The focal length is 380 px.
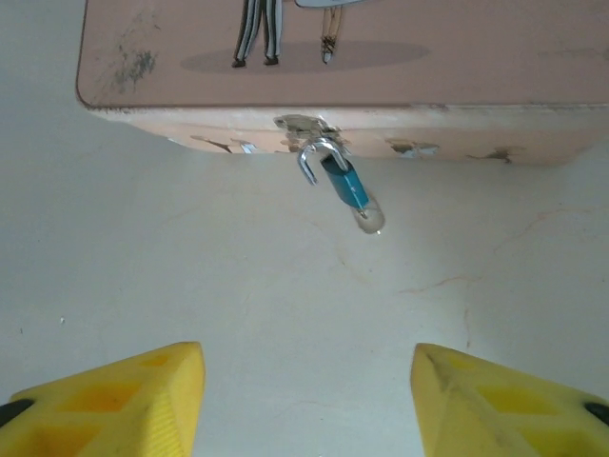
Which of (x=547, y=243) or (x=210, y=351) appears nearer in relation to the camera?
(x=547, y=243)

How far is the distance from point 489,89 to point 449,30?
2.5cm

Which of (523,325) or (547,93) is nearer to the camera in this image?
(547,93)

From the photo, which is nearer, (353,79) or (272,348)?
(353,79)

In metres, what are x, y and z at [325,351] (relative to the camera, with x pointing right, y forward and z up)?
(0.014, 0.223, -0.074)

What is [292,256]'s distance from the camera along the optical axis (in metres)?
0.234

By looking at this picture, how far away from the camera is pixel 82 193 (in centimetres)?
29.9

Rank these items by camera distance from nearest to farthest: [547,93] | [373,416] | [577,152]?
1. [547,93]
2. [577,152]
3. [373,416]

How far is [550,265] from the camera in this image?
0.608ft

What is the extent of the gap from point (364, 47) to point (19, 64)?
34.9 centimetres

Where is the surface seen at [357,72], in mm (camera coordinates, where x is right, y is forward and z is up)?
(20, 137, 57)

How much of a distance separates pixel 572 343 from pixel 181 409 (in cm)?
18.8

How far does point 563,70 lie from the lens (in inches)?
4.49

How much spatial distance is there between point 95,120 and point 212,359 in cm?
20.9

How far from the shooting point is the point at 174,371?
76 millimetres

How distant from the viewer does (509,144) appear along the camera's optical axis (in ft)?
0.517

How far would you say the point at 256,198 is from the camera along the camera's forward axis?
0.244 meters

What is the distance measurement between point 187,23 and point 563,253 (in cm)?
20.9

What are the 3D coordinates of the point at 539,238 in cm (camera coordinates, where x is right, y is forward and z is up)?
(11.9, 18.7, -0.5)

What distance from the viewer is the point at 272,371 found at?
23.5cm

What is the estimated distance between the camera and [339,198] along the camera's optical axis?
22.5 cm

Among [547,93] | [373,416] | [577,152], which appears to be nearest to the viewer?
[547,93]
